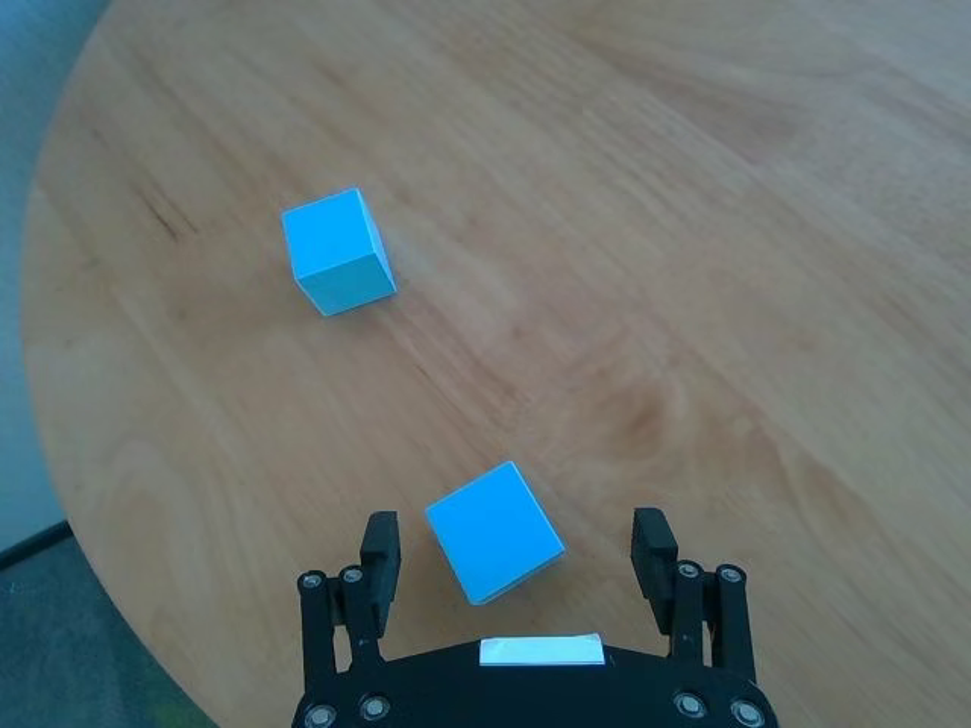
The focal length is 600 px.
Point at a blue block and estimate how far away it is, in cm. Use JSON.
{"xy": [496, 537], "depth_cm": 16.8}
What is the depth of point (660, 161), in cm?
24.0
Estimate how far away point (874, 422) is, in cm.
19.5
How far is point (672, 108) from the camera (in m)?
0.249
